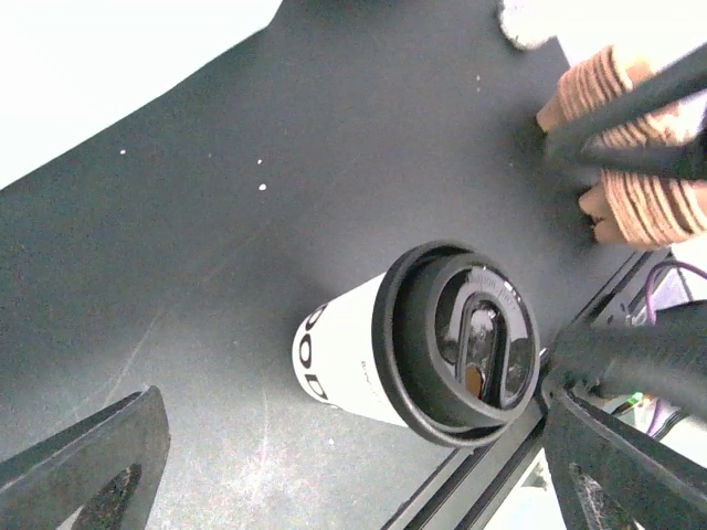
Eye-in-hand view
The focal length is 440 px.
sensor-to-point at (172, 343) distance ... 22.5 centimeters
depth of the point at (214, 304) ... 24.2 centimeters
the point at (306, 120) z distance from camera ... 30.6 centimeters
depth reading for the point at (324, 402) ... 26.1 centimeters
